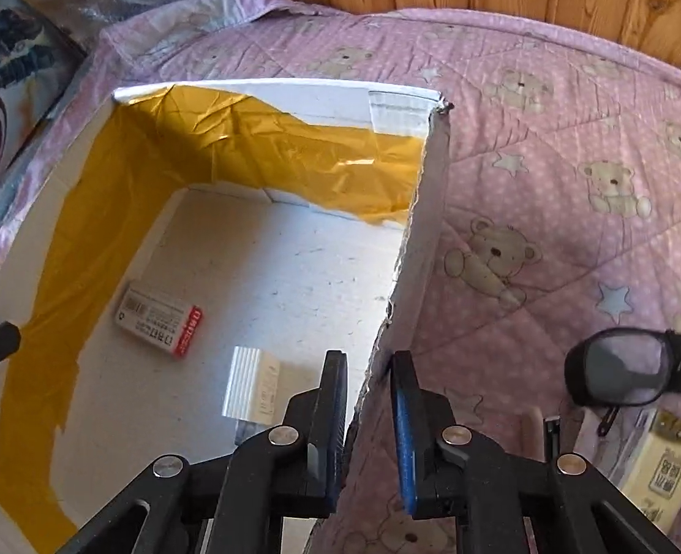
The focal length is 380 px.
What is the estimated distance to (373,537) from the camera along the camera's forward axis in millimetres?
179

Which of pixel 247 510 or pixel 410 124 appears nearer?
pixel 247 510

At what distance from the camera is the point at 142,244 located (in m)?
0.281

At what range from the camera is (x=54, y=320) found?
8.51 inches

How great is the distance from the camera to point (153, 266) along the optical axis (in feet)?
0.930

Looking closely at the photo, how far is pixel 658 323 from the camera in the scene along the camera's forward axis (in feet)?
0.611

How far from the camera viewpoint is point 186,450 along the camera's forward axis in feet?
0.715

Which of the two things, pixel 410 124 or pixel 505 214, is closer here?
pixel 410 124

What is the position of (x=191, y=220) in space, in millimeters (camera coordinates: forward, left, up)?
(291, 122, 45)

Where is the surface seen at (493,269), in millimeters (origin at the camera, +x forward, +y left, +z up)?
(231, -99, 5)

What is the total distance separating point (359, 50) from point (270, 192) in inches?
8.38

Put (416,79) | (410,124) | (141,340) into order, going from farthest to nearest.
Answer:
(416,79)
(141,340)
(410,124)

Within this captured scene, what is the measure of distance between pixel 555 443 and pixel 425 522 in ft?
0.275

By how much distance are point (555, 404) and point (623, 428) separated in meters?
0.052

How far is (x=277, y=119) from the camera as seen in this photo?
19.5 centimetres

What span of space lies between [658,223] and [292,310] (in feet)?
0.933

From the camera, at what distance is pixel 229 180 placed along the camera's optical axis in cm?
26.8
